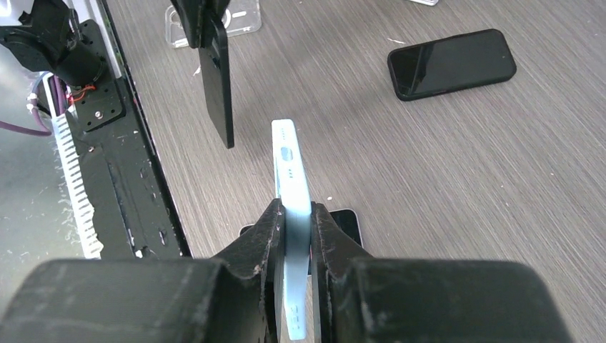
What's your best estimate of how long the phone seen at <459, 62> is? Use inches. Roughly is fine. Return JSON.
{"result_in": 6}

